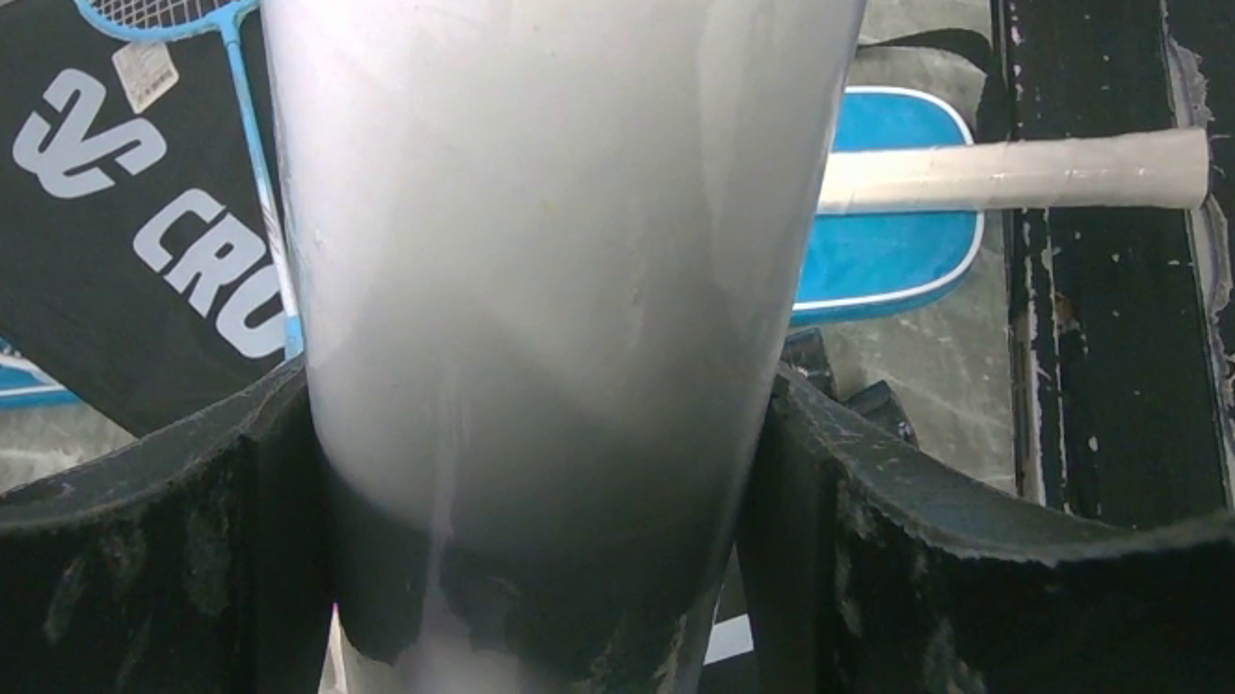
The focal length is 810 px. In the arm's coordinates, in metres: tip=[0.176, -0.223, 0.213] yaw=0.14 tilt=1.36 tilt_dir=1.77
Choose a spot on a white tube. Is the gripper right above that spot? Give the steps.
White tube: at (1144, 168)
Going straight down, the gripper lands at: (549, 346)
Gap right in the image ≈ 0.179 m
Gap up in the image ≈ 0.109 m
Image right, in the arm's axes = (cos(yaw), sin(yaw)) = (cos(0.14), sin(0.14)) = (0.990, 0.140)
Image up, in the arm's axes = (-sin(yaw), cos(yaw)) = (-0.140, 0.990)
Move = gap right × image right + gap up × image up = 0.179 × (0.990, 0.140) + 0.109 × (-0.140, 0.990) = (0.162, 0.133) m
Goal = tip + move = (0.176, -0.223) + (0.162, 0.133) = (0.338, -0.090) m
Length of the move = √(0.162² + 0.133²) = 0.210 m
Lined up (within 0.02 m)? 0.210 ≥ 0.02, so no
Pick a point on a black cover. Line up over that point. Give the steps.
Black cover: at (28, 252)
Going straight down, the gripper lands at: (549, 346)
Gap right in the image ≈ -0.350 m
Gap up in the image ≈ 0.141 m
Image right, in the arm's axes = (cos(yaw), sin(yaw)) = (cos(0.14), sin(0.14)) = (0.990, 0.140)
Image up, in the arm's axes = (-sin(yaw), cos(yaw)) = (-0.140, 0.990)
Move = gap right × image right + gap up × image up = -0.350 × (0.990, 0.140) + 0.141 × (-0.140, 0.990) = (-0.366, 0.091) m
Goal = tip + move = (0.176, -0.223) + (-0.366, 0.091) = (-0.190, -0.132) m
Length of the move = √((-0.366)² + 0.091²) = 0.377 m
Lined up already (within 0.02 m)? 0.377 ≥ 0.02, so no
